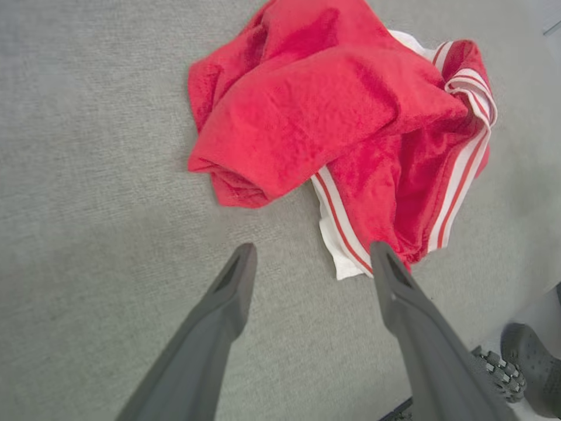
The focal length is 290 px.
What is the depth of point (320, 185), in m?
0.21
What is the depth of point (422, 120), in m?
0.19
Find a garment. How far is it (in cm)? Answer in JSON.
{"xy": [349, 110], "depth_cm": 17.3}
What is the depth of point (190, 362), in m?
0.06
